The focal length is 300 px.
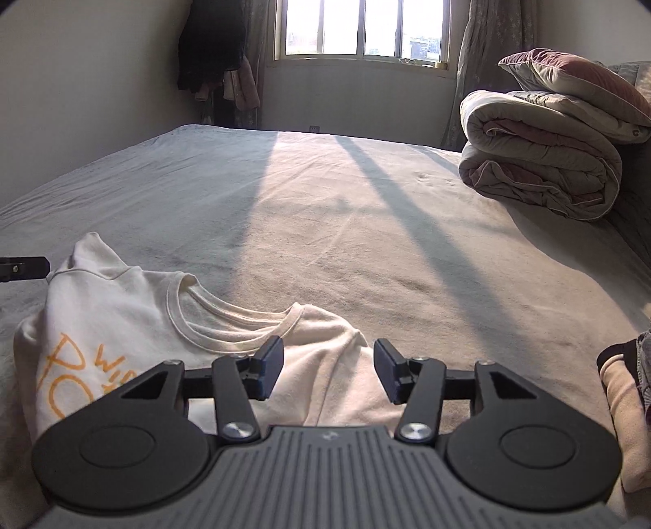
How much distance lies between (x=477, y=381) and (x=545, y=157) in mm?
802

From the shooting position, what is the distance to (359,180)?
68.0cm

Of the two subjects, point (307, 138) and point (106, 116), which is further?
point (106, 116)

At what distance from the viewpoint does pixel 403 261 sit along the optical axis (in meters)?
0.394

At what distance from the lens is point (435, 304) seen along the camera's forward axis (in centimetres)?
32.2

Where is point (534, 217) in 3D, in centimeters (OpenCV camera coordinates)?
(47.7, -12.3, 57.5)

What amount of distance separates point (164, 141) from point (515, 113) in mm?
1371

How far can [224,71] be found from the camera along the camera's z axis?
1.810m

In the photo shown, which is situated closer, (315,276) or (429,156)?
(315,276)

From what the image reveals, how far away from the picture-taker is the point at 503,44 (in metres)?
1.381

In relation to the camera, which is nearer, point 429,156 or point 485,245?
point 485,245

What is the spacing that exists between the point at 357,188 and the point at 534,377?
1.685 ft

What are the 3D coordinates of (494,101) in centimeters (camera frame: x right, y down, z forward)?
(41.9, -42.4, 59.1)

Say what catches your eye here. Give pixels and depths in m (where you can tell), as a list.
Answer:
- pillow [577,77]
- folded quilt [541,162]: 0.606 m
- cream T-shirt [121,318]
- window [361,29]
- grey bed [325,212]: 0.519 m

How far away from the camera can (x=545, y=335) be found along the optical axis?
272mm

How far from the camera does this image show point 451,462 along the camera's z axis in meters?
0.045

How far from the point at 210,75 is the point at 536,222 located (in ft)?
7.410

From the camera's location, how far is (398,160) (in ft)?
2.942
